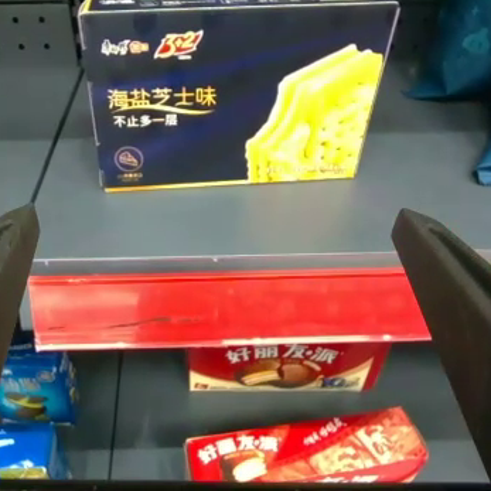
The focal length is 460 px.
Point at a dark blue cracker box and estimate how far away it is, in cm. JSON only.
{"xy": [234, 75], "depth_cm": 24.2}
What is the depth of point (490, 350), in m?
0.085
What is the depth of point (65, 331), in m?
0.242
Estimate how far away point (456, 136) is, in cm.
33.2
